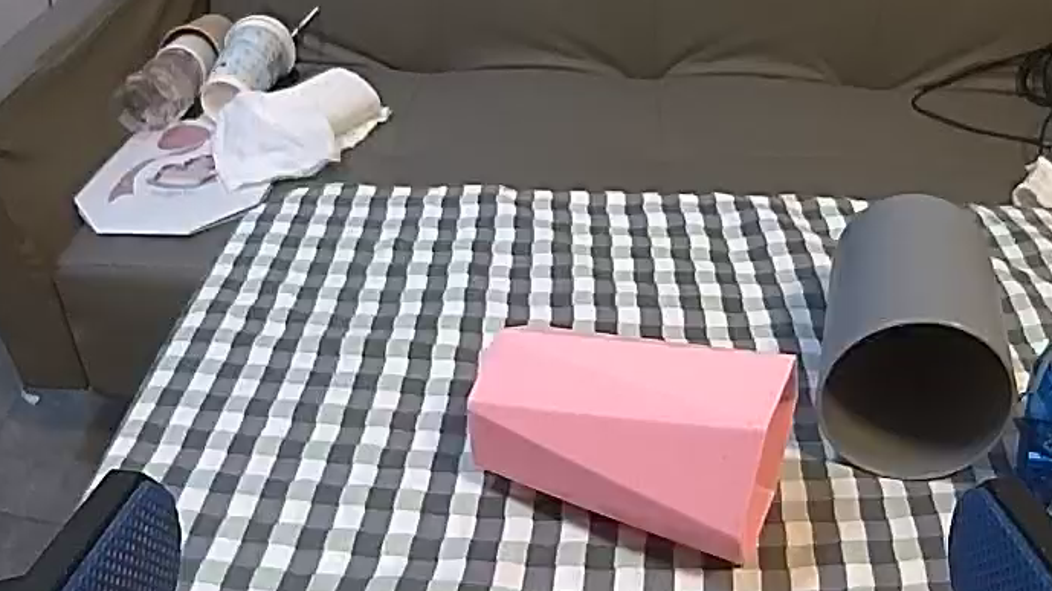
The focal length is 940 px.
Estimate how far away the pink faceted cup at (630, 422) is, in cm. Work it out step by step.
Actual span ~ 5.8 cm
Opposite edges: (622, 525), (638, 339)
Apparent span = sqrt((638 - 622)**2 + (525 - 339)**2) = 187 px
Distance = focal length * actual span / apparent span = 940 * 5.8 / 187 = 29.2 cm
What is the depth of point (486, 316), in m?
0.402
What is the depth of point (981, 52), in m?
1.164
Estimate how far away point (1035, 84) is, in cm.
115.5
